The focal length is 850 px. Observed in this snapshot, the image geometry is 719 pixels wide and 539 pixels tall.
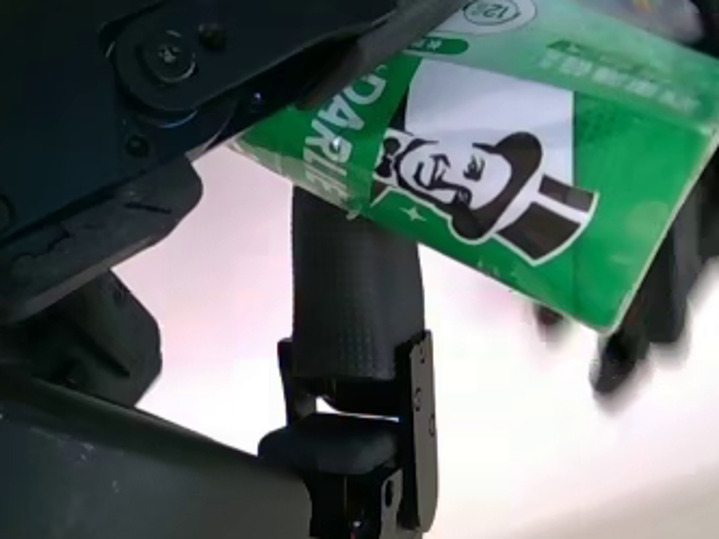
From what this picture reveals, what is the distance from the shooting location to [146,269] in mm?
389

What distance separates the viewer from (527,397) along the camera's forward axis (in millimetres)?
611

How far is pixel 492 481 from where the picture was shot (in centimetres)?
66.8

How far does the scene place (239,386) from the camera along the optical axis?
47.0 centimetres

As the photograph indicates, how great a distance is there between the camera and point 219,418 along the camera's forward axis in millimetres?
479

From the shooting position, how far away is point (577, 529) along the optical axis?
786 millimetres

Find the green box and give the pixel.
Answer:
(408, 135)

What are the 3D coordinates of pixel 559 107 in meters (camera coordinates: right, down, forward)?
(0.025, -0.021, 0.112)

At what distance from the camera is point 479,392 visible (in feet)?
1.90

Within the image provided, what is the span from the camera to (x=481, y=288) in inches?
20.34

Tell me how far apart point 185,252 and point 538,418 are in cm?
34.3

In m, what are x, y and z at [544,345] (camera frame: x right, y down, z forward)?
(0.121, 0.050, 0.584)
